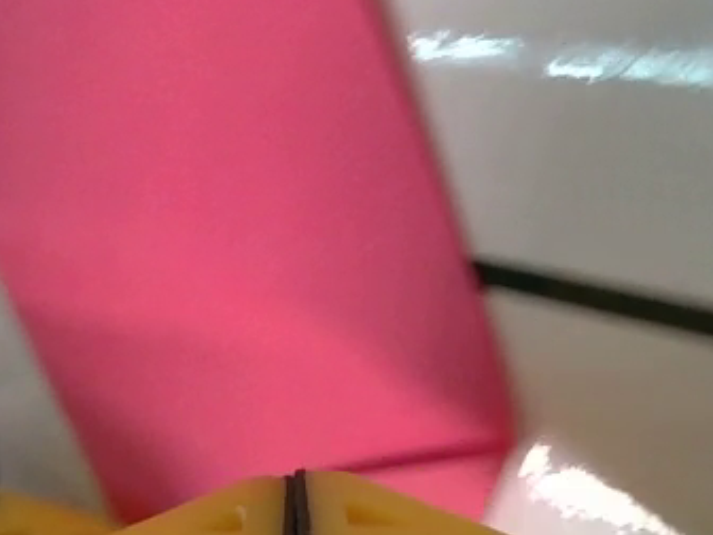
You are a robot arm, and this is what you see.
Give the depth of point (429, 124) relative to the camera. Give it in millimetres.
Maybe 102 millimetres.

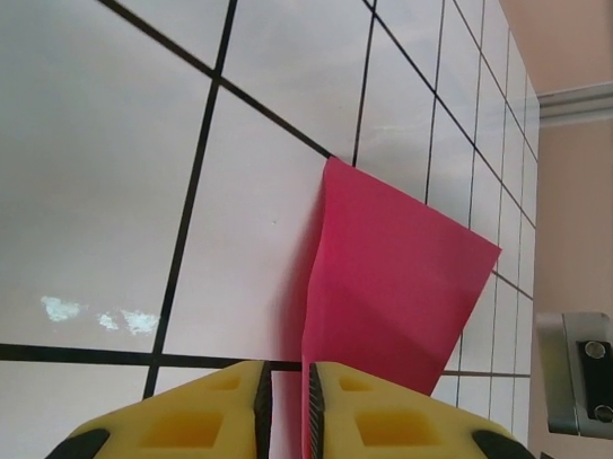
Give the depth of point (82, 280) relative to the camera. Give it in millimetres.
Maybe 120 millimetres.

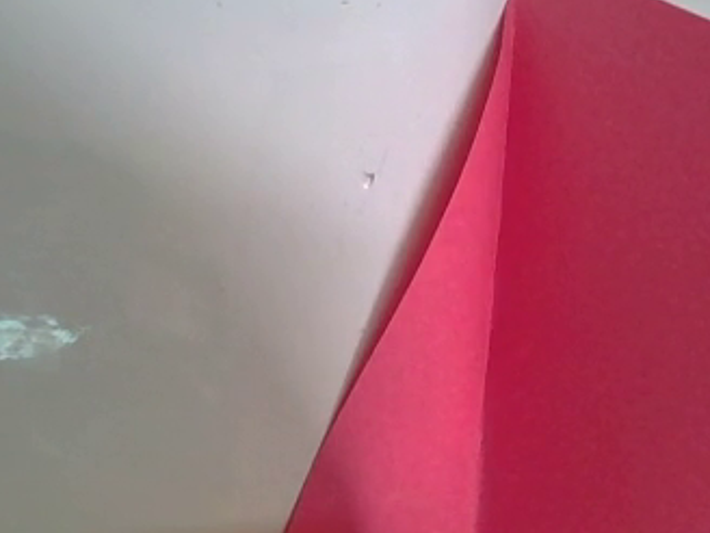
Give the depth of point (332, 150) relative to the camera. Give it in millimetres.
Maybe 88 millimetres.

